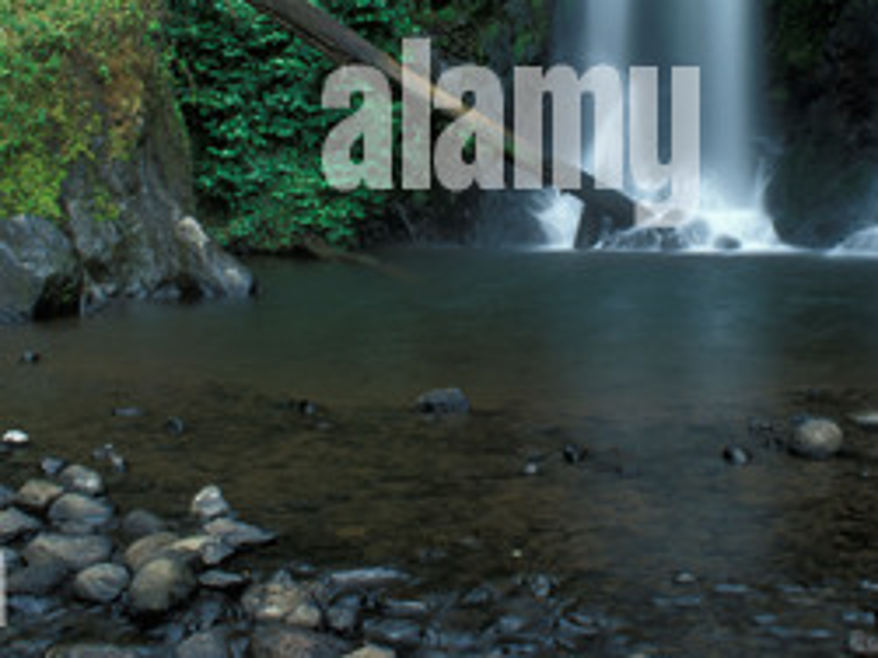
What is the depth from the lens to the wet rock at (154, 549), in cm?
370.3
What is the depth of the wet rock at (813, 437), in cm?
496.9
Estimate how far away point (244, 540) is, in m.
3.85
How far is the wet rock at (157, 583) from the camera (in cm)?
339.6
